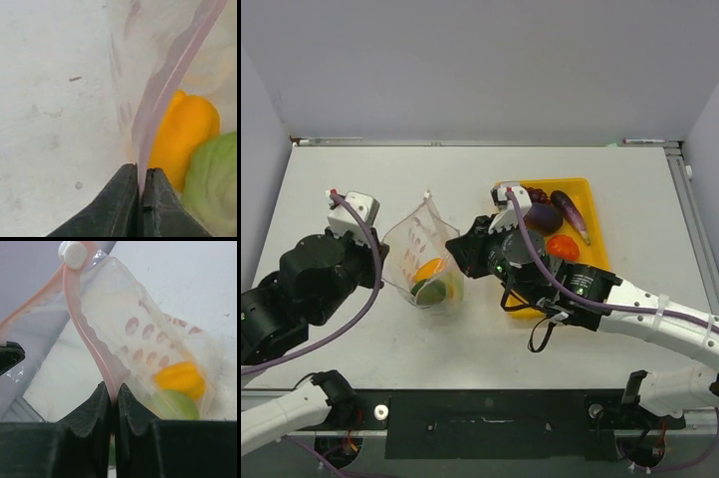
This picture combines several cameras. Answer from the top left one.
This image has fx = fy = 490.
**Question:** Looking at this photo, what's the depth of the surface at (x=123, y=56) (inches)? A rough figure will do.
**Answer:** Estimated at 20 inches.

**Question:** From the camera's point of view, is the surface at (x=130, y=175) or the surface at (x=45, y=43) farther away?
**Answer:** The farther one is the surface at (x=45, y=43).

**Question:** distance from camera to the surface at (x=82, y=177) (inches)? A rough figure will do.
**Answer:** The surface at (x=82, y=177) sits about 18 inches away.

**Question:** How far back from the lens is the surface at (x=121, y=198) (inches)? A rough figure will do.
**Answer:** That's 5 inches.

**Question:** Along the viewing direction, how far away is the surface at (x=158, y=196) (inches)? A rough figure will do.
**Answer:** Maybe 5 inches.

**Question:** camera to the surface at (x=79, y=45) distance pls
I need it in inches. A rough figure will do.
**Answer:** I'd estimate 20 inches.

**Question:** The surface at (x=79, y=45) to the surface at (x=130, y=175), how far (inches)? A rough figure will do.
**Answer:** About 16 inches.

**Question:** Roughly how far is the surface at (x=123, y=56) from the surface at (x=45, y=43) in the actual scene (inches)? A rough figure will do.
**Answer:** 3 inches

